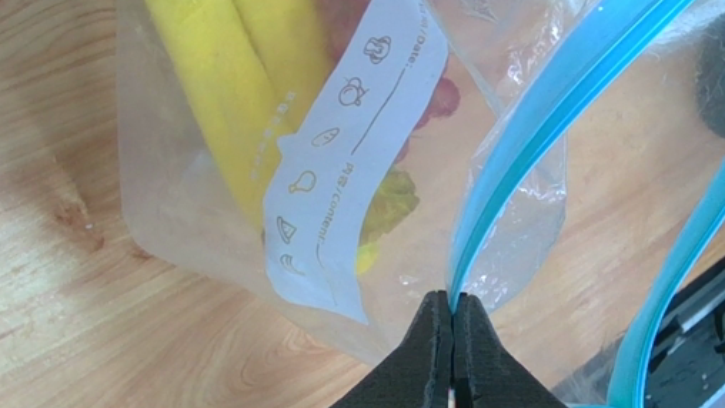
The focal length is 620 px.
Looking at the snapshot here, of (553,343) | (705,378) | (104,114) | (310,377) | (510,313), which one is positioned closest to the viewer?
(104,114)

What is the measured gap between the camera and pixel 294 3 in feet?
0.918

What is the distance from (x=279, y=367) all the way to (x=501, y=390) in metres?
0.300

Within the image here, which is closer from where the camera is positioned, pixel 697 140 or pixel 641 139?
pixel 641 139

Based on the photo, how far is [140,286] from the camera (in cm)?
32.4

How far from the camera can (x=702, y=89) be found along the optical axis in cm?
47.1

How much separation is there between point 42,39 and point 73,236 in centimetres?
8.7

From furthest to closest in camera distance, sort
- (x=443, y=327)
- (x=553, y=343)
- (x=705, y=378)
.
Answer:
(x=705, y=378), (x=553, y=343), (x=443, y=327)

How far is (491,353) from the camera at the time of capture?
100mm

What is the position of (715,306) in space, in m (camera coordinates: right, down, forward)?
(0.343, 0.099, 0.551)

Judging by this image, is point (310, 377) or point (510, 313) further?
point (510, 313)

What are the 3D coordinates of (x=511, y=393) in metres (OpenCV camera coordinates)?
(0.021, 0.026, 0.083)

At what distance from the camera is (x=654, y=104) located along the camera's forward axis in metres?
0.451

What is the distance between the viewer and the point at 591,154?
0.435 metres

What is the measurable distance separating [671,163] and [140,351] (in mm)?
408

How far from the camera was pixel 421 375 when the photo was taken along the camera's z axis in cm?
9.1

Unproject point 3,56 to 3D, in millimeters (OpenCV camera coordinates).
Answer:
(-144, -60, 277)

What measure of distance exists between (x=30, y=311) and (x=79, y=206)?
5.4cm

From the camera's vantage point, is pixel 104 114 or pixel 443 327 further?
pixel 104 114

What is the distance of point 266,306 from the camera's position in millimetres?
355

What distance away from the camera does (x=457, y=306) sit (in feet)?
0.420

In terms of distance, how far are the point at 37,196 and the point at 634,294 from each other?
1.422ft

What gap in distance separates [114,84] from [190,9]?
1.97 inches
